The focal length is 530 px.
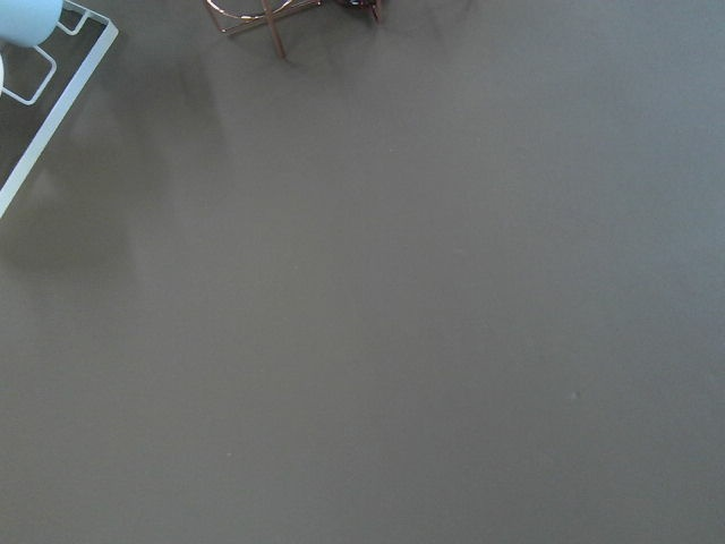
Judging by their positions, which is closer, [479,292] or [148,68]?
[479,292]

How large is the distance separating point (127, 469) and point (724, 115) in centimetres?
53.7

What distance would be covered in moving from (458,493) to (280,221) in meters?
0.243

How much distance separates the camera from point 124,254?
0.421m

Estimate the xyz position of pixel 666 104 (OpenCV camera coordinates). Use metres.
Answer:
(0.244, -0.137, 0.422)

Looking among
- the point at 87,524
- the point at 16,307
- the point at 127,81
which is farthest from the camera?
the point at 127,81

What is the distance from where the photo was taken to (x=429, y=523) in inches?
14.69

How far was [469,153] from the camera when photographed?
42.3 centimetres

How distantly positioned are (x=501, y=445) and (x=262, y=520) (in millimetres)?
180

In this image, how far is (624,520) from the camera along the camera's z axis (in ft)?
1.204

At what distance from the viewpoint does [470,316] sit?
0.398m

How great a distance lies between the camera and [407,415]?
388 millimetres

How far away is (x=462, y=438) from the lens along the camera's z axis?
383mm

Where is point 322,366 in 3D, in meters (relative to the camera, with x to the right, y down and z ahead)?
(-0.031, 0.069, 0.397)

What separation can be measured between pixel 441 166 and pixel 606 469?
0.839ft

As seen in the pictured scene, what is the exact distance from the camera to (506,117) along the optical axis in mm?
427

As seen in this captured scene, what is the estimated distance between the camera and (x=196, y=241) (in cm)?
42.0

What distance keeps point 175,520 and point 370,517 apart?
0.142m

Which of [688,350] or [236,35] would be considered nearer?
[688,350]

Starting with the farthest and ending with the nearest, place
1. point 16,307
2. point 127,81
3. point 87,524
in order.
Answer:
point 127,81 > point 16,307 > point 87,524

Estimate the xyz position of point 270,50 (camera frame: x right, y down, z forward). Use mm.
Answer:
(-79, -191, 449)

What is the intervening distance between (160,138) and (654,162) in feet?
1.310
